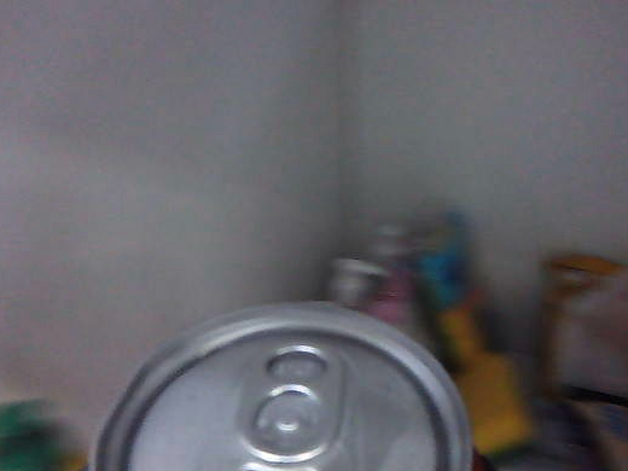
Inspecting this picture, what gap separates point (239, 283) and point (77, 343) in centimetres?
15.0

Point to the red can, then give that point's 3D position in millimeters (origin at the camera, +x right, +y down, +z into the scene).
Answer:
[281,438], at (-5, 31, 84)

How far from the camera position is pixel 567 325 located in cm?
50.9

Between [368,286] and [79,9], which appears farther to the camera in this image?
[368,286]

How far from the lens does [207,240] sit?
0.353 meters

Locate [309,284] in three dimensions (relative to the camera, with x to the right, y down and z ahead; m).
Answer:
(-0.004, 0.047, 0.530)

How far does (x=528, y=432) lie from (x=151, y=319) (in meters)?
0.317

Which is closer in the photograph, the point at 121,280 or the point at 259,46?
the point at 121,280

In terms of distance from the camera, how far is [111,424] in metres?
0.085

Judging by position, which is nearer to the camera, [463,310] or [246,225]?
[246,225]

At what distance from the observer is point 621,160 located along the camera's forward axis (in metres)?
0.530

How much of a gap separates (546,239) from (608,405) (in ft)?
0.599

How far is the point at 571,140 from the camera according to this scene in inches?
21.26

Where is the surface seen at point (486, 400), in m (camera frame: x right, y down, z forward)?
(0.142, 0.136, 0.444)

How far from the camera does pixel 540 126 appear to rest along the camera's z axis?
0.546 metres

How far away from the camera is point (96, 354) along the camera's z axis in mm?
270

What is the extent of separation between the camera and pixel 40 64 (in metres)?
0.229

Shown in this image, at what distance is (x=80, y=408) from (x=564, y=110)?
49.1cm
